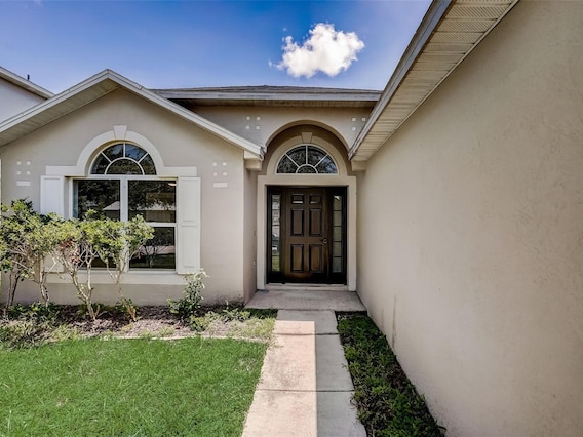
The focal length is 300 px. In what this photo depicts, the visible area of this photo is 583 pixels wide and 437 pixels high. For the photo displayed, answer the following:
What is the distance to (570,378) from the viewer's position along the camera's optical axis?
4.39 ft

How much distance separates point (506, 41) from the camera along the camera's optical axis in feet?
6.04

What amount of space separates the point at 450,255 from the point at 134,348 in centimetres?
444

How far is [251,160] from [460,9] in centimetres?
497

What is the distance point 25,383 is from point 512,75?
5578 mm

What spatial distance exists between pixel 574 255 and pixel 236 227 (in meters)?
5.55

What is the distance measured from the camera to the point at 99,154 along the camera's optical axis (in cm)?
657

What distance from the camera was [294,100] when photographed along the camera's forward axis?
6.83m

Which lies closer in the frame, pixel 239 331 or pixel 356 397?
pixel 356 397

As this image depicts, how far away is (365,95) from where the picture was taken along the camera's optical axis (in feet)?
22.6

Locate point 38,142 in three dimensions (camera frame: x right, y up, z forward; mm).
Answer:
(-5237, 1589, 6456)

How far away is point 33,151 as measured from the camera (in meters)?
6.46

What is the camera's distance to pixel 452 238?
253 cm

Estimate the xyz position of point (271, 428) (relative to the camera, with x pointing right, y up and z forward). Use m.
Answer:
(-0.19, -2.00, 2.88)

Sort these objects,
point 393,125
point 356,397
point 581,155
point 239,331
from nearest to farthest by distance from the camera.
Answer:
point 581,155, point 356,397, point 393,125, point 239,331

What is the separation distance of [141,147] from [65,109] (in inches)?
63.5

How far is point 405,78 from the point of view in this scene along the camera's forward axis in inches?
107

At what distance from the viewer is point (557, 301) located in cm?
141

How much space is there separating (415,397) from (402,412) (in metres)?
0.30

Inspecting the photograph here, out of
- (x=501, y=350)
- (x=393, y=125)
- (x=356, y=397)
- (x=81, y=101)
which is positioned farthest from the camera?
(x=81, y=101)

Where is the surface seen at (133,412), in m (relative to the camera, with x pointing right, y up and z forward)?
(-1.57, -1.94, 3.07)

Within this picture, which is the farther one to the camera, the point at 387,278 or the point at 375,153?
the point at 375,153

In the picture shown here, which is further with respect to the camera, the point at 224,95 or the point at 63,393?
the point at 224,95
